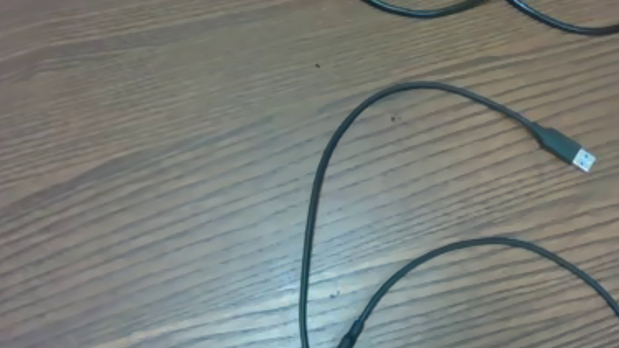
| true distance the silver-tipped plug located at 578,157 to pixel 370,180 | 14cm |
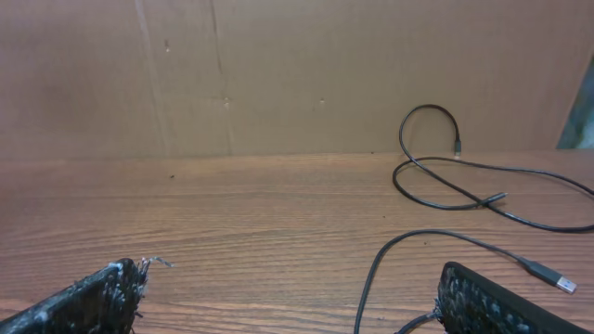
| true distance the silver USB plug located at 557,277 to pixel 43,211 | 70cm |
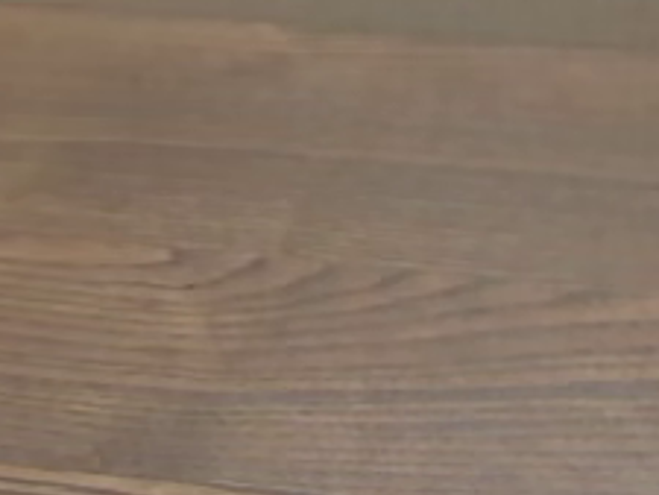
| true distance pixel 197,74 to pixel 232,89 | 3cm |
